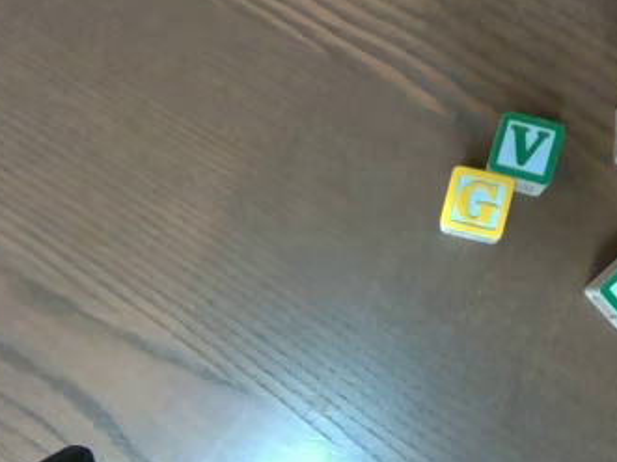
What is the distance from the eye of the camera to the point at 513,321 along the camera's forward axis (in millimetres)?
301

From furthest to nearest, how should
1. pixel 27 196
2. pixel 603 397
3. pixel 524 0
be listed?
pixel 27 196 > pixel 524 0 > pixel 603 397

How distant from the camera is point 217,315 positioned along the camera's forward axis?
1.100ft

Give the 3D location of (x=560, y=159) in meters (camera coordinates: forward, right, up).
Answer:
(0.304, 0.130, 0.037)

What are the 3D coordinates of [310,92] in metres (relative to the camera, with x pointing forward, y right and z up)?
(0.338, 0.002, 0.075)

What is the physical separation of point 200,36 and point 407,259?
17.3 centimetres

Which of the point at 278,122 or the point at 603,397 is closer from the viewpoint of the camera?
the point at 603,397

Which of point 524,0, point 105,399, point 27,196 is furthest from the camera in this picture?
point 27,196

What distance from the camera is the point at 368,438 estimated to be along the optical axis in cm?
31.0

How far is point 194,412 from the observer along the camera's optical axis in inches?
13.08

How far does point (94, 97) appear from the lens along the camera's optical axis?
36.6 cm

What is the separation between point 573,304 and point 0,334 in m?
0.319

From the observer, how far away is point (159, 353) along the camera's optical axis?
0.340 meters

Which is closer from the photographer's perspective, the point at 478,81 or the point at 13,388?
the point at 478,81

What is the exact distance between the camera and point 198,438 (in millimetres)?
330

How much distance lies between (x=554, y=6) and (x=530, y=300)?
0.155 m

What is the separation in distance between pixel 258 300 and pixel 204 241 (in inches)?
1.78

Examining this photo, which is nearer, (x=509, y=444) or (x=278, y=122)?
(x=509, y=444)

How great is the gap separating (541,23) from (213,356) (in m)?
0.250

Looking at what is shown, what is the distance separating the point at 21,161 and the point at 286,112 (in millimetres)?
160

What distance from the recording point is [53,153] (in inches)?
14.47

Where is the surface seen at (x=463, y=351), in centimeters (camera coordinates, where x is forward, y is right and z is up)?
(30.5, 8.0, -6.2)

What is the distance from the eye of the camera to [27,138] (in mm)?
372
